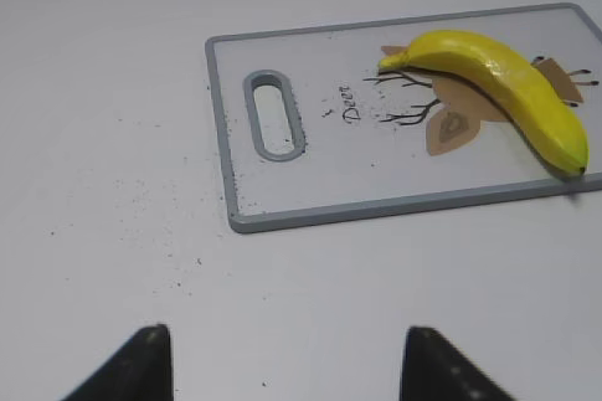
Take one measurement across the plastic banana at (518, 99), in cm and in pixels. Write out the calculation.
Real size ≈ 16.2 cm
Opposite edges: (412, 41), (586, 137)
Apparent size = √((586 − 412)² + (137 − 41)²) = 199 px
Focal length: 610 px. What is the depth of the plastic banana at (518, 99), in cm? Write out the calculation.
Depth = focal length × real size / apparent size = 610 × 16.2 / 199 = 49.7 cm
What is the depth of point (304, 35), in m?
0.567
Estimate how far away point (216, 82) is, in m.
0.522
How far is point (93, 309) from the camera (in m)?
0.386
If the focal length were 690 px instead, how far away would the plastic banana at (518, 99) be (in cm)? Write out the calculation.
Depth = focal length × real size / apparent size = 690 × 16.2 / 199 = 56.2 cm
